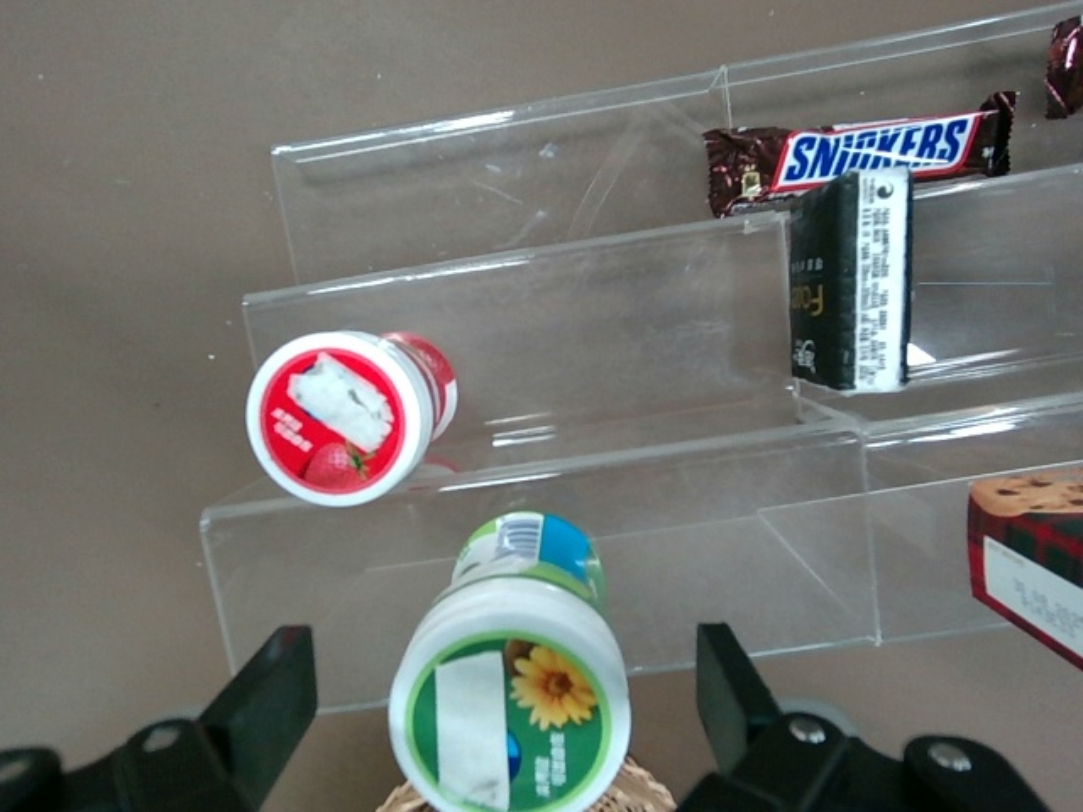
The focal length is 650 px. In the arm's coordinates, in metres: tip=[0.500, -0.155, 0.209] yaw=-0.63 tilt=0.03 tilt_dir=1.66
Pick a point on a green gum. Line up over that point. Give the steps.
Green gum: pixel (511, 711)
Where the gripper would land: (508, 630)
Error right in the image ≈ 0.002 m
Error up in the image ≈ -0.011 m
Image right, in the arm's axes = (cos(yaw), sin(yaw)) = (cos(-0.63), sin(-0.63)) = (0.808, -0.589)
Image up, in the arm's axes = (-sin(yaw), cos(yaw)) = (0.589, 0.808)
Move = error right * image right + error up * image up = 0.002 * (0.808, -0.589) + (-0.011) * (0.589, 0.808) = (-0.005, -0.010) m
New position = tip + move = (0.500, -0.155) + (-0.005, -0.010) = (0.495, -0.165) m
Length of the move = sqrt((-0.005)^2 + (-0.010)^2) = 0.011 m
Already lined up (within 0.02 m)? 0.011 < 0.02, so yes
